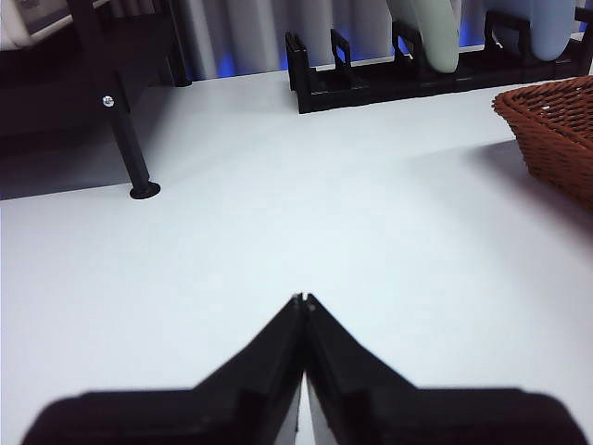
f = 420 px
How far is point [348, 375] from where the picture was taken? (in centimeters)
Approx. 8.2 cm

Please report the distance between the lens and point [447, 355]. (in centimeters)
Approx. 23.5 cm

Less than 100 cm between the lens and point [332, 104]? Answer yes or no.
Yes

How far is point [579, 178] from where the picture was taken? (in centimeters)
Approx. 31.5 cm

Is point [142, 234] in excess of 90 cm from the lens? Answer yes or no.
No

